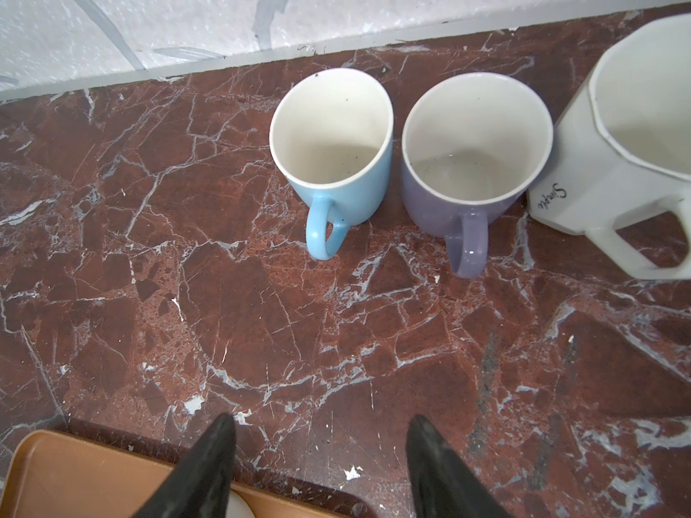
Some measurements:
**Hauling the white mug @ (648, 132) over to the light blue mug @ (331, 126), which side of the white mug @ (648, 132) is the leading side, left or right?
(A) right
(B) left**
B

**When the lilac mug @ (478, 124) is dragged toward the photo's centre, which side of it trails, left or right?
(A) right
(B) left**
A

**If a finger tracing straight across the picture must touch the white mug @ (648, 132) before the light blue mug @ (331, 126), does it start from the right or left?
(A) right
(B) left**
A

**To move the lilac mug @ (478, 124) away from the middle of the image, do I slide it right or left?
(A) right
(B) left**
A

